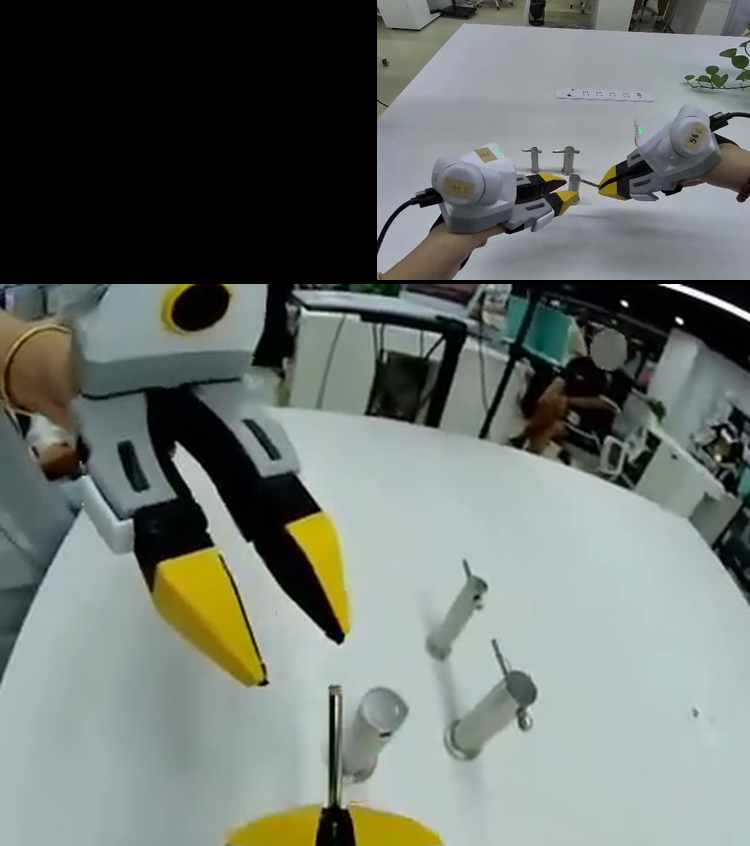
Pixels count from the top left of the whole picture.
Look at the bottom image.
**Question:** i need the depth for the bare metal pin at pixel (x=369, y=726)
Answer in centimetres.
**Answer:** 14.0 cm

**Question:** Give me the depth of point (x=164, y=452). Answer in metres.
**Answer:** 0.132 m

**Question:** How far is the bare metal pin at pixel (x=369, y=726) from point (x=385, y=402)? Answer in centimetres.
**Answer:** 222.3 cm

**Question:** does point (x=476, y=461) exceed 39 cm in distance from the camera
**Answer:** yes

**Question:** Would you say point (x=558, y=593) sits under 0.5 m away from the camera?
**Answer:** yes

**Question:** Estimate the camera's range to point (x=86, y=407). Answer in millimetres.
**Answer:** 113 mm

